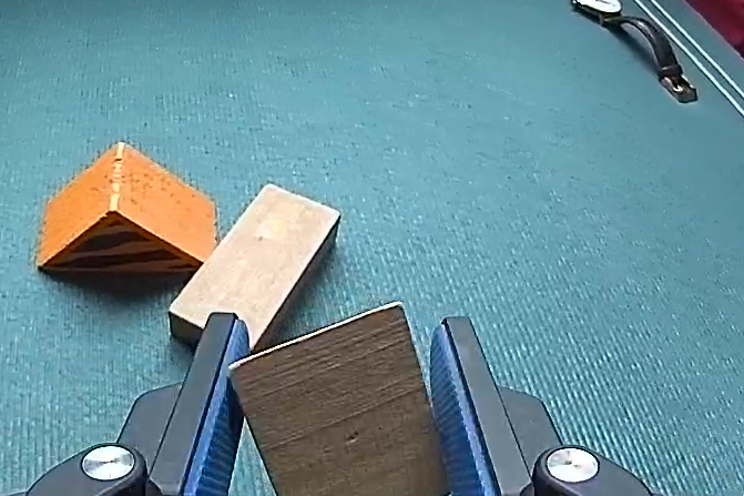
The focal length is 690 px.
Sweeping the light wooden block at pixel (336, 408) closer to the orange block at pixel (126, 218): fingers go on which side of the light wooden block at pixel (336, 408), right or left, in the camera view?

right

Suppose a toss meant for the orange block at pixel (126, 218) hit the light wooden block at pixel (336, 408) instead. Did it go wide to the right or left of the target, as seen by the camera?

right

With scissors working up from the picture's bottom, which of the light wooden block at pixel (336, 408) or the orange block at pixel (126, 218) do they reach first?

the light wooden block

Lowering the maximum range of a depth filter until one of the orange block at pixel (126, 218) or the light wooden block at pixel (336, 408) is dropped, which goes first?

the orange block

